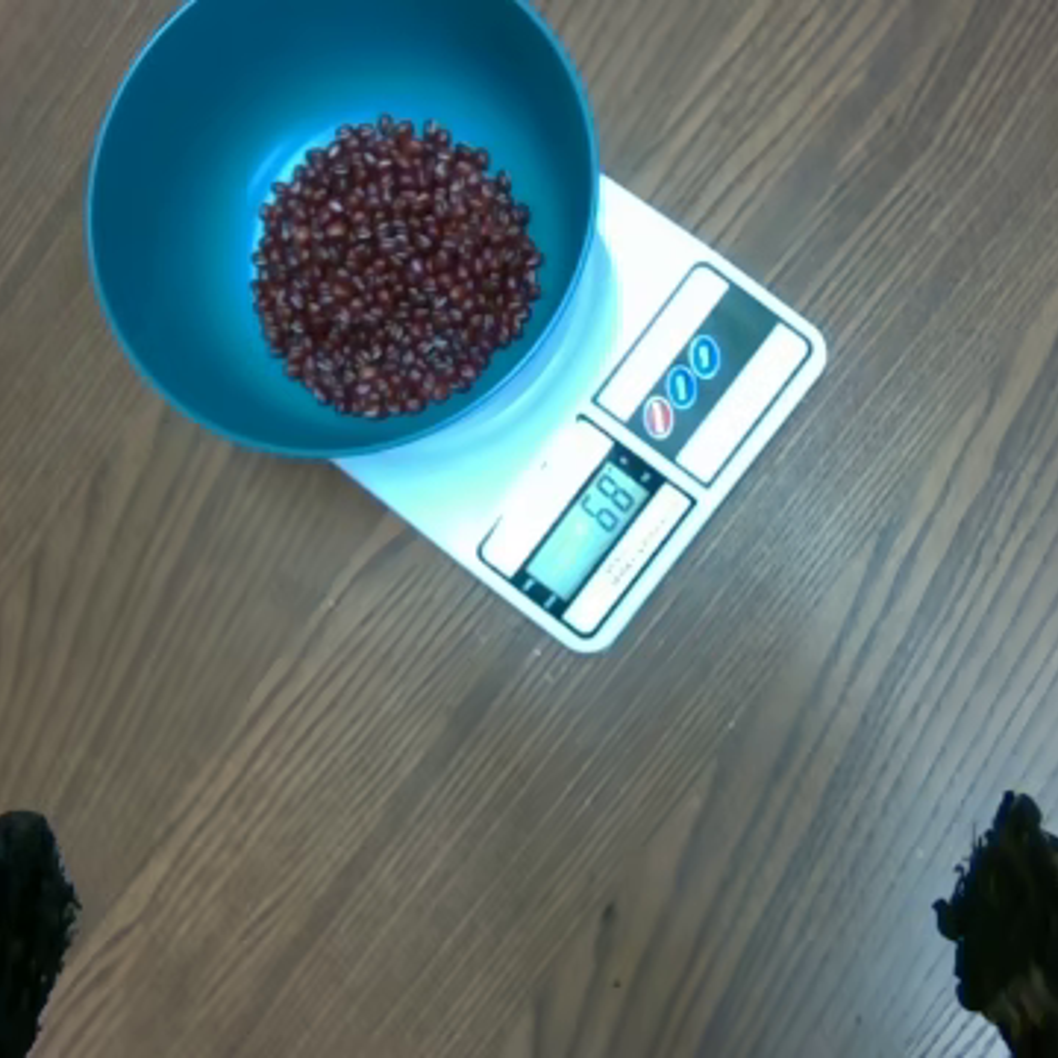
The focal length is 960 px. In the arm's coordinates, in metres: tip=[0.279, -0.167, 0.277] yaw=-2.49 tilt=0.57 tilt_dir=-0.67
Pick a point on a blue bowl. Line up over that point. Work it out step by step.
Blue bowl: at (265, 72)
Spot straight below the gripper: (639, 684)
Offset right in the picture ≈ -0.128 m
Offset up in the picture ≈ 0.218 m
Picture right, in the arm's axes = (cos(yaw), sin(yaw)) = (cos(-2.49), sin(-2.49)) = (-0.795, -0.606)
Picture up, in the arm's axes = (-sin(yaw), cos(yaw)) = (0.606, -0.795)
Move = offset right · picture right + offset up · picture up = -0.128 · (-0.795, -0.606) + 0.218 · (0.606, -0.795) = (0.234, -0.096) m
New position = tip + move = (0.279, -0.167) + (0.234, -0.096) = (0.513, -0.263) m
Length of the move = √(0.234² + (-0.096)²) = 0.253 m
Already lined up (within 0.02 m)? 0.253 ≥ 0.02, so no
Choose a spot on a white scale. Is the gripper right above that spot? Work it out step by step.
White scale: at (565, 489)
Spot straight below the gripper: (639, 684)
Offset right in the picture ≈ -0.026 m
Offset up in the picture ≈ 0.074 m
Picture right, in the arm's axes = (cos(yaw), sin(yaw)) = (cos(-2.49), sin(-2.49)) = (-0.795, -0.606)
Picture up, in the arm's axes = (-sin(yaw), cos(yaw)) = (0.606, -0.795)
Move = offset right · picture right + offset up · picture up = -0.026 · (-0.795, -0.606) + 0.074 · (0.606, -0.795) = (0.066, -0.043) m
New position = tip + move = (0.279, -0.167) + (0.066, -0.043) = (0.345, -0.210) m
Length of the move = √(0.066² + (-0.043)²) = 0.079 m
Lined up (within 0.02 m)? 0.079 ≥ 0.02, so no
